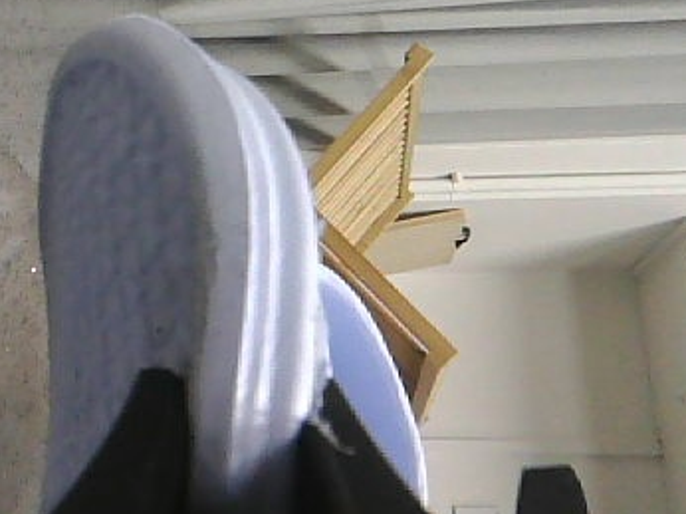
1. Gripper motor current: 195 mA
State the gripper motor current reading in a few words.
195 mA
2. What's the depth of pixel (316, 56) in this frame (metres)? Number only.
1.112
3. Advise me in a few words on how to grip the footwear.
Grip its sides firmly but gently.
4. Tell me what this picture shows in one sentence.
A pale bluish piece of footwear with a textured sole fills the left of a sideways indoor view, with dark gripper fingers at the bottom and a slatted wooden item and pale walls behind.
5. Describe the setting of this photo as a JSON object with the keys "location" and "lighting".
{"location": "indoors", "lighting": "bright"}
